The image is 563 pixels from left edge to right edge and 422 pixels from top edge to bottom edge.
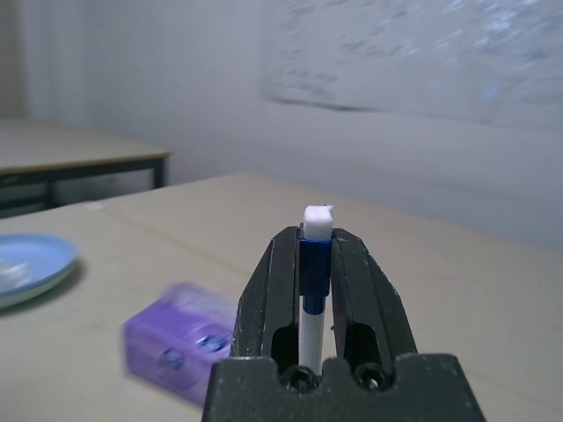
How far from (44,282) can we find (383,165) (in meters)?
1.082

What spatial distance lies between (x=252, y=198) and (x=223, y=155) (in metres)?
0.665

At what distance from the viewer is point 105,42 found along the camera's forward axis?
201.0 cm

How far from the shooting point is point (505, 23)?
0.986 meters

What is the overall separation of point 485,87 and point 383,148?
1.147 feet

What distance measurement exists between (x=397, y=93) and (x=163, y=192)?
0.837 meters

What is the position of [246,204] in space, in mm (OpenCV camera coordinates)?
(-85, -19, 1000)

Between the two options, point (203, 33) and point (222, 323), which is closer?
point (222, 323)

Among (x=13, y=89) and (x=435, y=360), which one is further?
(x=13, y=89)

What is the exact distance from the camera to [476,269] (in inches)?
28.45

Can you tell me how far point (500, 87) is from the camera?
3.344 ft

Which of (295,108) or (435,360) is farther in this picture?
(295,108)

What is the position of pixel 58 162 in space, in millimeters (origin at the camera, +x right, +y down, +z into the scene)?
(-778, -175, 1229)

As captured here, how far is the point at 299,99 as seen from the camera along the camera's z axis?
138.5 cm

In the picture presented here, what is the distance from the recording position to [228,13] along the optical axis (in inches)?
59.11

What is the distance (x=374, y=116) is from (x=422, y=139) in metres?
0.187

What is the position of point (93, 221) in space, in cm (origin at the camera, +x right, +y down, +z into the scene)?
(-39.9, 2.4, 75.4)

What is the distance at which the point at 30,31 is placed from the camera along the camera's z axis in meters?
2.225

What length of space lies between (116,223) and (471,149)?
1045 millimetres

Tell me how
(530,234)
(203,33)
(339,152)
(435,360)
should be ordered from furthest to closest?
1. (203,33)
2. (339,152)
3. (530,234)
4. (435,360)

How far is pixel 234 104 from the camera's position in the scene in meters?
1.575

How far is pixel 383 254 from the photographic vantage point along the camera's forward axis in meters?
0.744

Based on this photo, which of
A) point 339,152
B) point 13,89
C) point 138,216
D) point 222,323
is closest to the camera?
point 222,323
